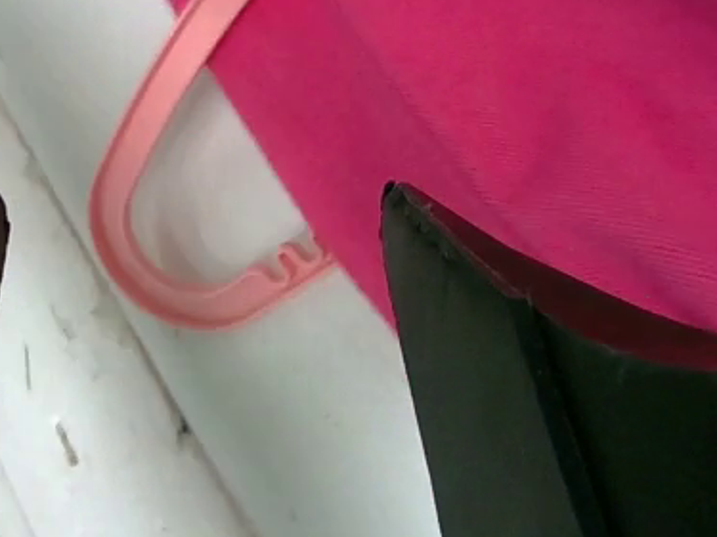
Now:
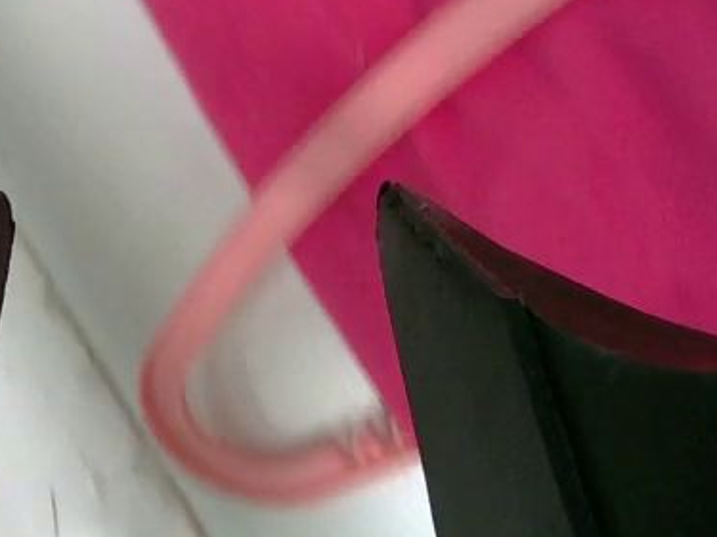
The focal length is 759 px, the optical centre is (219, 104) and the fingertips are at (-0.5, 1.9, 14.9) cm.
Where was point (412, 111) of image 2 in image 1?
out of view
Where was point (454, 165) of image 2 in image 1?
out of view
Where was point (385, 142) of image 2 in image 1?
out of view
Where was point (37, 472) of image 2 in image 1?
[14, 328]
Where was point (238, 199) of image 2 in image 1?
[168, 29]
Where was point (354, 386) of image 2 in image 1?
[278, 204]
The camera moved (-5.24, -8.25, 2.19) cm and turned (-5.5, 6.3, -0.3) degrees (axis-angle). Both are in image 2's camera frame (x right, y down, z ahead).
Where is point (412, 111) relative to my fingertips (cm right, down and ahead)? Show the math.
In image 1: out of view, so can't triangulate
Depth by eye ≈ 20.8 cm
Right of the camera = (x - centre x) × depth / focal length = (412 - 219) × 20.8 / 759 = 5.3 cm
Down from the camera = (y - centre y) × depth / focal length = (111 - 104) × 20.8 / 759 = 0.2 cm
Offset = (right, down, depth) - fingertips = (5.3, 0.2, 20.8) - (-0.5, 1.9, 14.9) = (5.8, -1.7, 5.9) cm
Would the fingertips close on that exact spot? no
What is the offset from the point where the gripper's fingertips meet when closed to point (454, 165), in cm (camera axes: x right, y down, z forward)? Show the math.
In image 1: out of view, so can't triangulate
Depth by eye ≈ 20.8 cm
Right of the camera = (x - centre x) × depth / focal length = (454 - 219) × 20.8 / 759 = 6.4 cm
Down from the camera = (y - centre y) × depth / focal length = (165 - 104) × 20.8 / 759 = 1.7 cm
Offset = (right, down, depth) - fingertips = (6.4, 1.7, 20.8) - (-0.5, 1.9, 14.9) = (6.9, -0.2, 5.9) cm
Would the fingertips close on that exact spot? no
